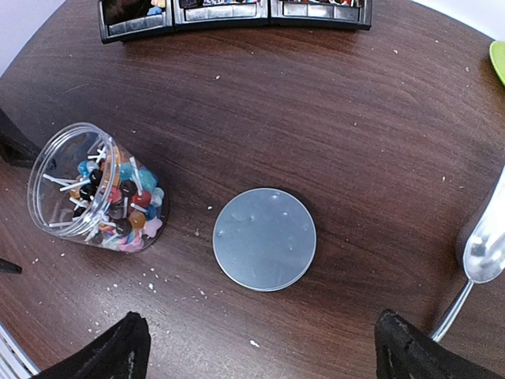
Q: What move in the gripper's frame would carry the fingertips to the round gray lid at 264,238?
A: right: 0.5 centimetres, down: 3.5 centimetres, forward: 11.4 centimetres
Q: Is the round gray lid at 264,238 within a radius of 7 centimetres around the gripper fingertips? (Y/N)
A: N
